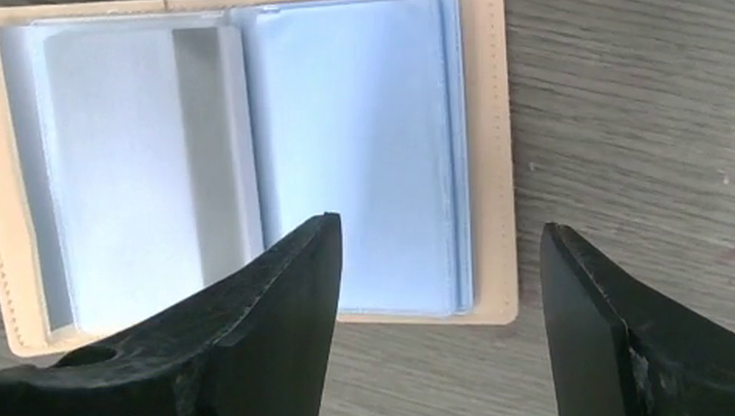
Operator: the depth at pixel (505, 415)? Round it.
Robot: 22 cm
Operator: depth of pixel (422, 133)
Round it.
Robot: 20 cm
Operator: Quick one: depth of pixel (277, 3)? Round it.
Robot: 20 cm
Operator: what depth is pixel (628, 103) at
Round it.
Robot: 19 cm
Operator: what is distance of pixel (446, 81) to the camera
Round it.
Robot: 19 cm
